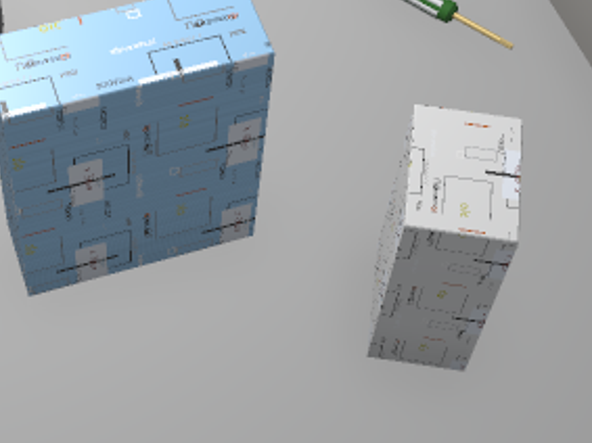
How far back from the lens is the box at column 130, row 132? Answer in cm. Round it. Leave out the unit.
=> 82
distance camera pixel column 99, row 30
Answer in cm. Round it. Leave out the unit.
=> 80
Pixel column 507, row 308 — depth? Answer in cm. Round it. Leave out the unit.
=> 97
Can you measure pixel column 99, row 30 to the box at column 130, row 132? Answer in cm. Round it. Leave out the unit.
=> 6
